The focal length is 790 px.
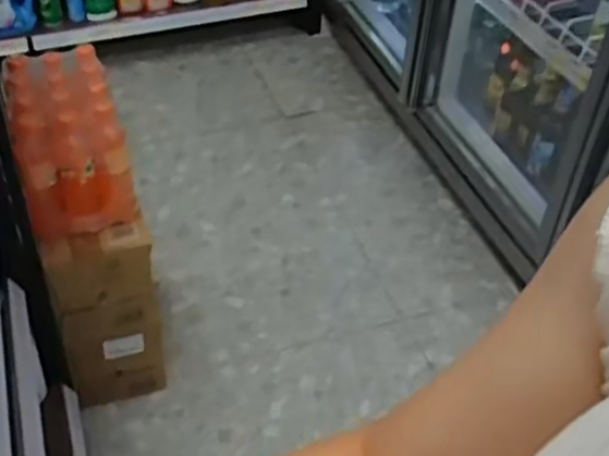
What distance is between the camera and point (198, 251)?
2008 millimetres

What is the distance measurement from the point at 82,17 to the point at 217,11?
0.462m

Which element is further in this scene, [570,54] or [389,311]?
[389,311]

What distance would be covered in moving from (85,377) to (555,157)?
115.3 centimetres

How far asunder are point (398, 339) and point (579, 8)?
0.857 m

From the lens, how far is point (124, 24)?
2.619 metres

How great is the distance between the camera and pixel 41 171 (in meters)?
1.277

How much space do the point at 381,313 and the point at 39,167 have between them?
3.177ft

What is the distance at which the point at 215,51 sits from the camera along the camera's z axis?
105.09 inches

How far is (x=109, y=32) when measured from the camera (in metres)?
2.618

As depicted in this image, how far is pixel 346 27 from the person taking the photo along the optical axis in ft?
8.778

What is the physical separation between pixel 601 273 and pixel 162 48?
2557 mm

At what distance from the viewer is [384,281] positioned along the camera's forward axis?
1.972 m

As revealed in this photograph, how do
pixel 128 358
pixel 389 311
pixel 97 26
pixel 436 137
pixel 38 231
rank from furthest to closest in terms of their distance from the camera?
pixel 97 26 → pixel 436 137 → pixel 389 311 → pixel 128 358 → pixel 38 231

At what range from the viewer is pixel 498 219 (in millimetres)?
2157

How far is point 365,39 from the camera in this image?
2.638m

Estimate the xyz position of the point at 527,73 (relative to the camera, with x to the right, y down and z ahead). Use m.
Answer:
(0.535, -0.374, 1.928)

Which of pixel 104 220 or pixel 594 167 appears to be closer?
pixel 104 220

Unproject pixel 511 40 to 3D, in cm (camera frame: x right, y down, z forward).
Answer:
(54.6, -49.8, 211.5)

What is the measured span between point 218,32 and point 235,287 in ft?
3.567

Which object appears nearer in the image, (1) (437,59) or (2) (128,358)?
(2) (128,358)

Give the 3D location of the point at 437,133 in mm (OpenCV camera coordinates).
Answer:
(361, -261, 2180)

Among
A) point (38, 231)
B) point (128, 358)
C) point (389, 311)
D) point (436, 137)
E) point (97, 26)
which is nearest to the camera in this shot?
point (38, 231)
